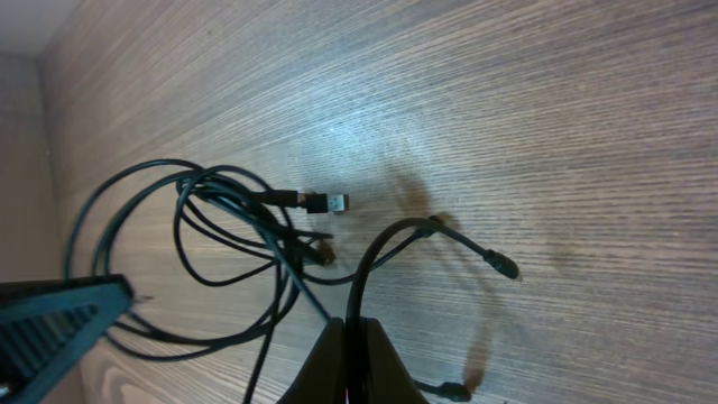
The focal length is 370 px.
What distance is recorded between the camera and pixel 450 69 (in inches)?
8.56

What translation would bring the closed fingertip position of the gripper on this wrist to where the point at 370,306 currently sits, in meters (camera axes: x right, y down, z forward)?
(0.012, 0.043, 0.175)

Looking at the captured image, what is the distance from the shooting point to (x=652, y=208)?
0.167m

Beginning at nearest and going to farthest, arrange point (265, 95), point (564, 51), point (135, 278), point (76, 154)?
point (564, 51)
point (265, 95)
point (135, 278)
point (76, 154)

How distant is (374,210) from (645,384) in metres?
0.174

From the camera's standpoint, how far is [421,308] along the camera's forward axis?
0.244 metres

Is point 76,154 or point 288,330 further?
point 76,154

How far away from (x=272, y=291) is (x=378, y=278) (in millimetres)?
122

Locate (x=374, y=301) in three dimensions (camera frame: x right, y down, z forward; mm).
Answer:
(14, 73, 267)

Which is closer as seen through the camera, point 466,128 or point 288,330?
point 466,128

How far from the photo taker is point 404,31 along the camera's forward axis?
23.3cm

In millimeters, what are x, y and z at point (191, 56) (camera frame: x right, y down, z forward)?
(-173, -153, 382)

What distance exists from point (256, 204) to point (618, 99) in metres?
0.191

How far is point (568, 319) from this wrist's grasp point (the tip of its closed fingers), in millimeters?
152

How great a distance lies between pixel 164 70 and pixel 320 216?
28.2cm

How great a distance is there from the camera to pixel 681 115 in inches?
6.21

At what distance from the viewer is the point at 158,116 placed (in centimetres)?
43.4

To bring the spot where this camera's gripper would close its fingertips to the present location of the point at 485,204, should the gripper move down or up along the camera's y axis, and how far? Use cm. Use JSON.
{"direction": "up", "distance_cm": 3.3}

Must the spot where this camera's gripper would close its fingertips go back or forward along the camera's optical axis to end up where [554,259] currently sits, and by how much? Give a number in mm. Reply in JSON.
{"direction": "forward", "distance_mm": 98}

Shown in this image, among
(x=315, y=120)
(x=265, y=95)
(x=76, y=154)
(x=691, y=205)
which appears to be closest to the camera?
(x=691, y=205)

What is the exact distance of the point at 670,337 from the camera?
16.7 cm

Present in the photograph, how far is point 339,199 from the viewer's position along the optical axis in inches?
10.78

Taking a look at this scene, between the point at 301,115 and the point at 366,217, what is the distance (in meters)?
0.101

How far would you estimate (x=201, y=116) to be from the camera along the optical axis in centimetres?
38.0

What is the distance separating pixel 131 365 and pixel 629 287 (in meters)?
0.648

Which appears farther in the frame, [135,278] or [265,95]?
[135,278]

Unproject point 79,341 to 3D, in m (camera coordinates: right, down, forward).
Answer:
(-0.138, 0.070, 0.180)
